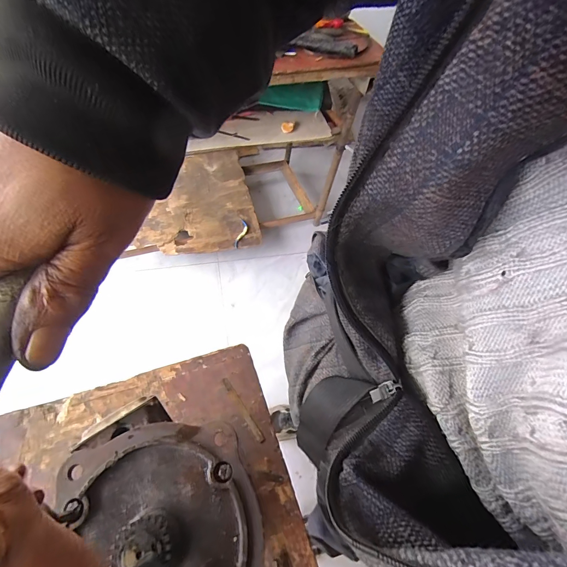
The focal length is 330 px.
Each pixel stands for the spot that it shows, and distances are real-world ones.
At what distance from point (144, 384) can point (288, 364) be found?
0.441 m

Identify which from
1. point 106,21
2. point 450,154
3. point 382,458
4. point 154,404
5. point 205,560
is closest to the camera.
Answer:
point 106,21

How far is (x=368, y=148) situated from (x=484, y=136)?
0.074 meters

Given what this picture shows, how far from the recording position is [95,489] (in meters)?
0.349

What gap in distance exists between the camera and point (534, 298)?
16.2cm

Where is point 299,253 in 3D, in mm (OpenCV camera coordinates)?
(73, -159, 1714)

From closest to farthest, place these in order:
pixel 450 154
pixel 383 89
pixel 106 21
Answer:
pixel 106 21
pixel 450 154
pixel 383 89

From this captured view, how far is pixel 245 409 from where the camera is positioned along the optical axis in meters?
0.701

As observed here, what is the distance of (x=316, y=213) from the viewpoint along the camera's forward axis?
66.68 inches

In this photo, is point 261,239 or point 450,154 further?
point 261,239

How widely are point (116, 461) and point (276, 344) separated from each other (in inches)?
44.35

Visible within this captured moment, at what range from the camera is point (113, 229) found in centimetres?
12.9

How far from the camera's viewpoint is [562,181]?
151 mm

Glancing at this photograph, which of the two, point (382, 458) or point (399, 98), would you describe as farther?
point (382, 458)

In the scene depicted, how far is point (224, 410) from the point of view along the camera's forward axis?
2.274ft

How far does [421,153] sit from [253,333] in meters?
1.414

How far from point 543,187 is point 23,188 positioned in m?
0.212

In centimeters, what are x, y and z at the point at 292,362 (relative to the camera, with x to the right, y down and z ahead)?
(0.7, 8.8, 38.9)

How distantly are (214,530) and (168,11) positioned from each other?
1.371ft

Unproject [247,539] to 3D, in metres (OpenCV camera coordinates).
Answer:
(-0.038, 0.247, 0.343)

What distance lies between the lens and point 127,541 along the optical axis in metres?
0.285

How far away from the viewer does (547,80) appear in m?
0.106

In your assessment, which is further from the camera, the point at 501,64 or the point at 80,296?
the point at 80,296
